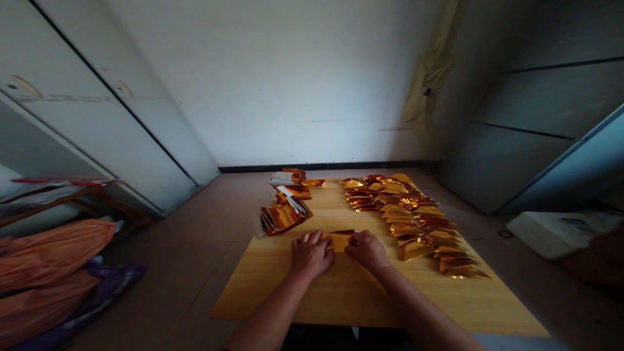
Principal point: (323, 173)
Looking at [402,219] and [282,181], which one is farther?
[282,181]

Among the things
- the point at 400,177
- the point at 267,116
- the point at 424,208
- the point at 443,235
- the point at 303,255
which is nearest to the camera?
the point at 303,255

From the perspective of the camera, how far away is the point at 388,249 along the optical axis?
40.4cm

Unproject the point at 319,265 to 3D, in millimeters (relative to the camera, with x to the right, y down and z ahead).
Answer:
(-9, 275, 346)

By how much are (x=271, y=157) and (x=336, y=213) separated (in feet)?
4.55

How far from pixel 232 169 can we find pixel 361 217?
6.186ft

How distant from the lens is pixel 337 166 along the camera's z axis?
6.260ft

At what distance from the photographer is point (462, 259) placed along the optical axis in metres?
0.37

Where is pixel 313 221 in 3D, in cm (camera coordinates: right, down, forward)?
(-3.6, 20.9, 50.4)

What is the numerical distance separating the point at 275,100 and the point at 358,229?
1.52 m

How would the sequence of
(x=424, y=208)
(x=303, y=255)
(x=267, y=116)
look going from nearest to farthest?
(x=303, y=255)
(x=424, y=208)
(x=267, y=116)

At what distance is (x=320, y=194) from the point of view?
64.9 centimetres

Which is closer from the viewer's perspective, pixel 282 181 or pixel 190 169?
pixel 282 181

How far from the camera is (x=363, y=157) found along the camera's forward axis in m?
1.71

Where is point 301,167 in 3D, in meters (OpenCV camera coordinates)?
(-0.268, -0.098, 1.861)

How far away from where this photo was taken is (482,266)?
359 millimetres

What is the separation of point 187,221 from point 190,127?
113.4 centimetres

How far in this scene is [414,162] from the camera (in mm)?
1747

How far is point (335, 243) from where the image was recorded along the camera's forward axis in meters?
0.43

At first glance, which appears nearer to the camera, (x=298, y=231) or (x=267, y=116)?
(x=298, y=231)

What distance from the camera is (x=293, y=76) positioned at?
50.33 inches

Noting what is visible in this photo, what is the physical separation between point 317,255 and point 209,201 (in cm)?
167.1

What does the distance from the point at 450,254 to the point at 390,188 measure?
301mm
